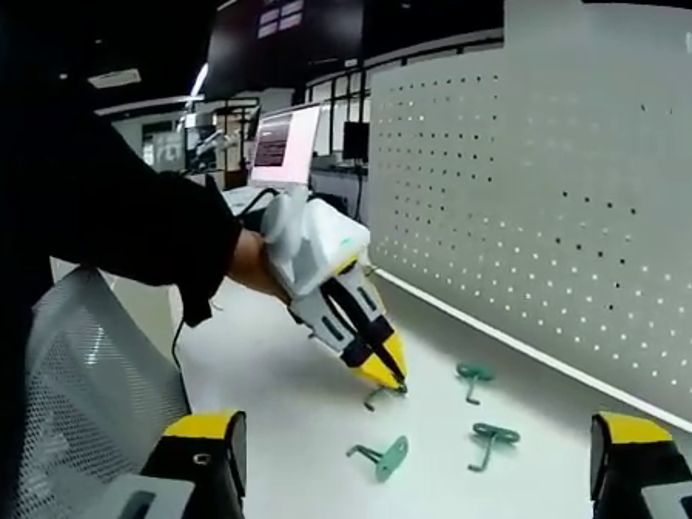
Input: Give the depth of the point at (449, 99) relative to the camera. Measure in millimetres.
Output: 388 millimetres.
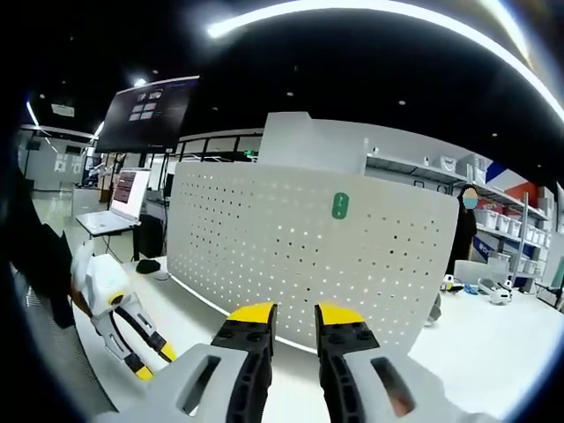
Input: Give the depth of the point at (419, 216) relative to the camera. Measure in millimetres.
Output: 258 millimetres.
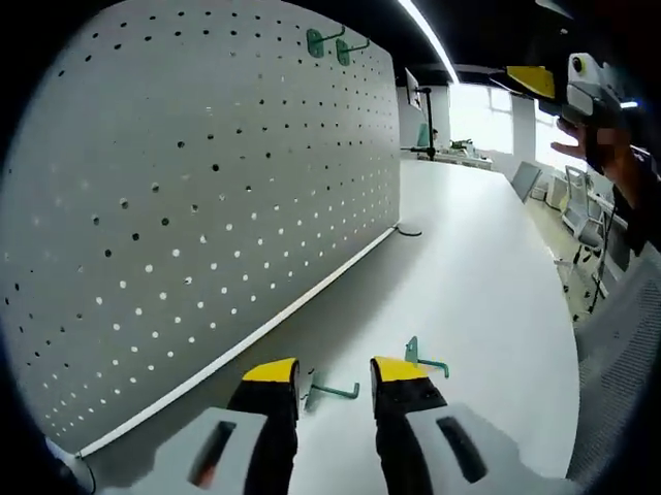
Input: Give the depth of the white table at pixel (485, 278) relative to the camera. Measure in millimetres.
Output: 267 millimetres.
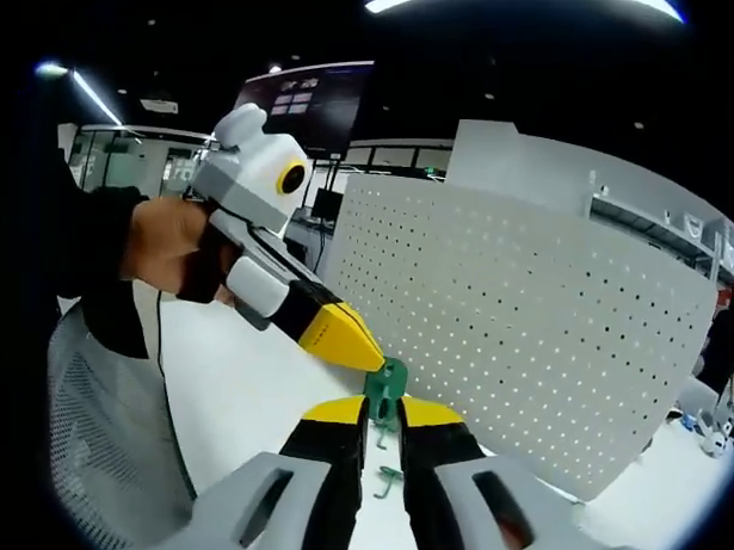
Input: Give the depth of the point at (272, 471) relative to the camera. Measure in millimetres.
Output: 46 millimetres.
